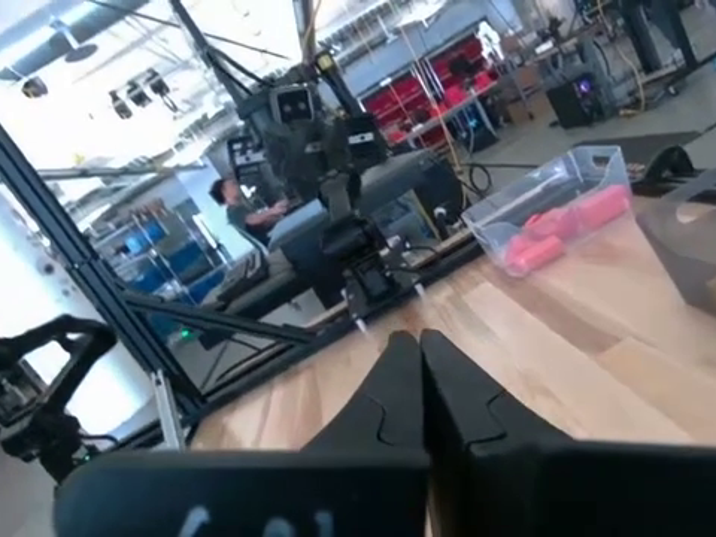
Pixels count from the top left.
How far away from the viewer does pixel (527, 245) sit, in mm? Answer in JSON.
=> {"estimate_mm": 610}
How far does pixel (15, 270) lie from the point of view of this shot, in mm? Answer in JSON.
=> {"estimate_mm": 4224}
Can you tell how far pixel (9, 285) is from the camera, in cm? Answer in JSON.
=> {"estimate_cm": 423.4}
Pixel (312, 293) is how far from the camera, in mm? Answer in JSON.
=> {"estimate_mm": 1204}
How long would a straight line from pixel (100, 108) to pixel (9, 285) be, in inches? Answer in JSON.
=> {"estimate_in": 70.1}
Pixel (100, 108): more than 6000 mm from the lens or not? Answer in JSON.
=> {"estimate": false}
